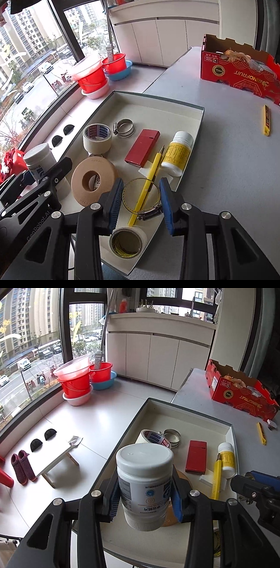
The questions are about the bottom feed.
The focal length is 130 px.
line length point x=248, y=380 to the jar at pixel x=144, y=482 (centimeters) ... 69.4
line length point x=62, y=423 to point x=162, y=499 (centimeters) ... 117.4
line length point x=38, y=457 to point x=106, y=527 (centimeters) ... 68.7
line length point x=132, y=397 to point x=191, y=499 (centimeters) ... 130.5
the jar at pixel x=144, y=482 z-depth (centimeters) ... 7.1
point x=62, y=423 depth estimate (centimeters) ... 102.4
